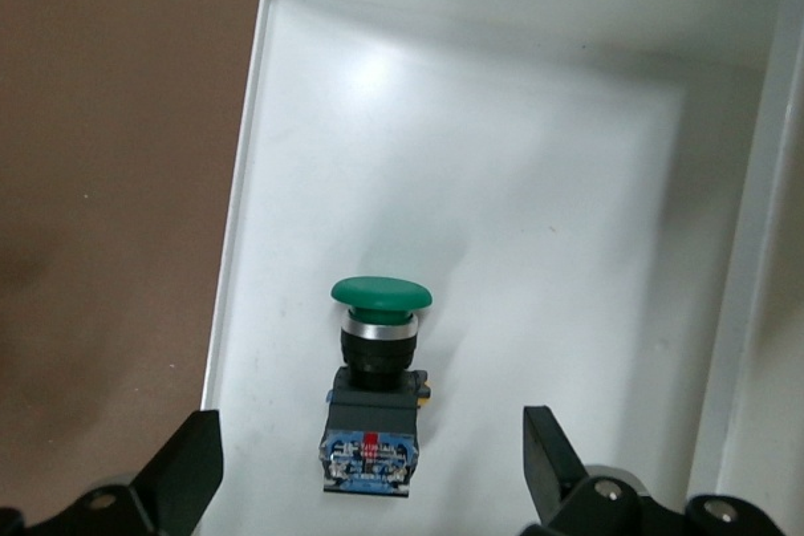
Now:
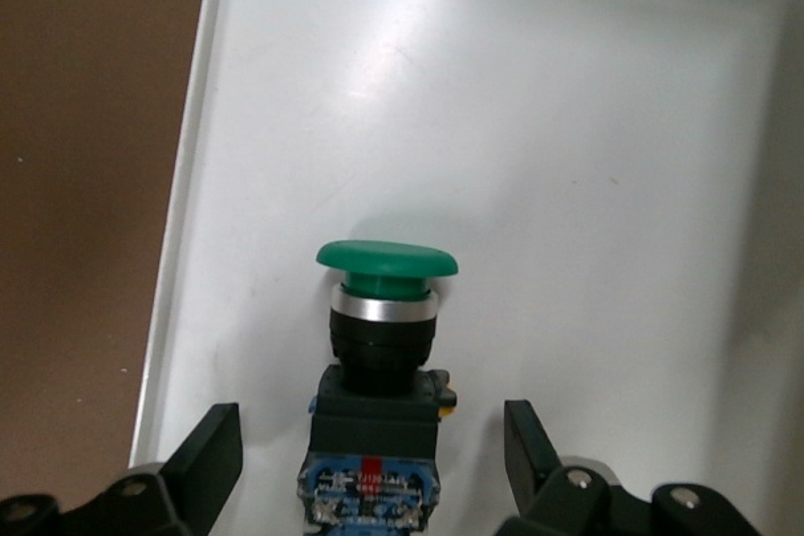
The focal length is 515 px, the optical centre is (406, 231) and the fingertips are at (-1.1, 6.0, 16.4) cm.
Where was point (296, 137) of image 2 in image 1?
[315, 198]
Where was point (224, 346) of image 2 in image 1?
[263, 353]
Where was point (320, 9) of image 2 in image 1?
[331, 101]
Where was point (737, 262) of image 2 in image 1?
[644, 290]
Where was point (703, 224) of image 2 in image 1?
[620, 262]
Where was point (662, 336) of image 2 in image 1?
[588, 341]
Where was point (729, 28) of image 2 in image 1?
[639, 112]
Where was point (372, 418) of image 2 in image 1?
[371, 406]
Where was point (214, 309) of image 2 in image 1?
[255, 326]
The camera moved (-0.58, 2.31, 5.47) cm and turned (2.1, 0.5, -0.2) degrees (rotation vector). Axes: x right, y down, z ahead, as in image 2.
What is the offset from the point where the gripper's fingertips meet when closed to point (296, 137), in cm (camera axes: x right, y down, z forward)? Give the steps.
Same point in image 1: (315, 198)
Lens distortion: small
With the camera's turn undone = (315, 198) rotated by (-2.1, -0.5, 0.2) degrees = (311, 217)
Disparity in y = 217 - 137 = 80 px
Pixels from centre = 217 - 231 = -14 px
Depth = (focal length × move down - pixels from centre × move ahead) / disparity = (515 × 2.31 - (-14) × 5.47) / 80 = (1189.65 - (-76.58)) / 80 = 1266.23 / 80 = 15.8 cm
Right of the camera = (x - centre x) × depth / focal length = (296 - 406) × 15.8 / 515 = -3.4 cm
Down from the camera = (y - centre y) × depth / focal length = (137 - 231) × 15.8 / 515 = -2.9 cm
From the fingertips = (right, down, depth) - fingertips = (-3.4, -2.9, 15.8) - (-1.1, 6.0, 16.4) = (-2.3, -8.9, -0.6) cm
Between the fingers? no
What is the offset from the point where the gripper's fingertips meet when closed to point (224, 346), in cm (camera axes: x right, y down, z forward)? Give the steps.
Same point in image 1: (263, 353)
Lens distortion: small
With the camera's turn undone = (263, 353) rotated by (-2.1, -0.5, 0.2) degrees = (256, 373)
Disparity in x = 256 - 224 = 32 px
Pixels from centre = 256 - 406 = -150 px
Depth = (focal length × move right - pixels from centre × move ahead) / disparity = (515 × (-0.58) - (-150) × 5.47) / 32 = (-298.7 - (-820.5)) / 32 = 521.8 / 32 = 16.3 cm
Right of the camera = (x - centre x) × depth / focal length = (224 - 406) × 16.3 / 515 = -5.8 cm
Down from the camera = (y - centre y) × depth / focal length = (346 - 231) × 16.3 / 515 = 3.6 cm
From the fingertips = (right, down, depth) - fingertips = (-5.8, 3.6, 16.3) - (-1.1, 6.0, 16.4) = (-4.7, -2.4, -0.1) cm
Between the fingers? no
